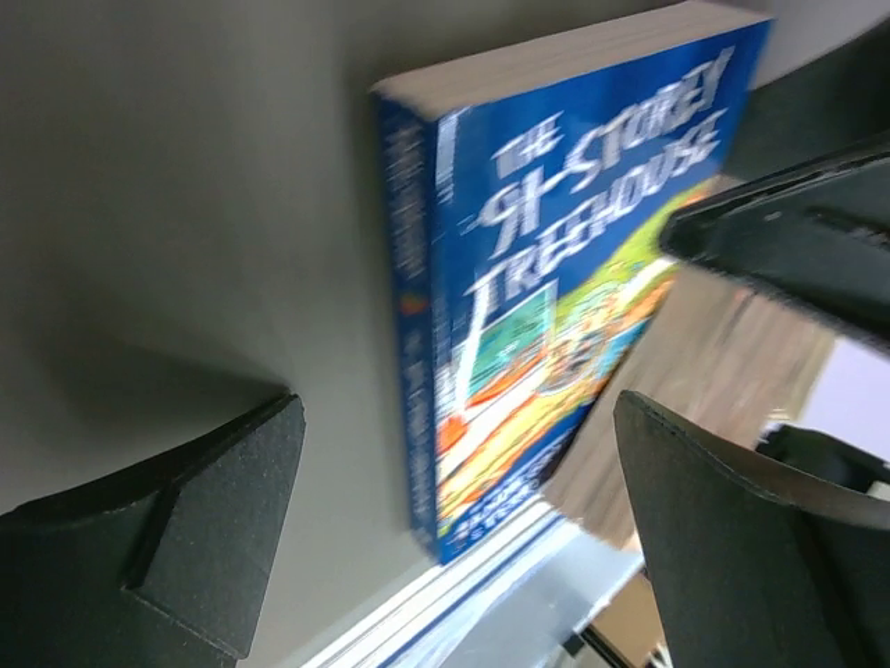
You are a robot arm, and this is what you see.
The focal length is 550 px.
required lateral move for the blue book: right
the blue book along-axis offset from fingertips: 3.3 cm
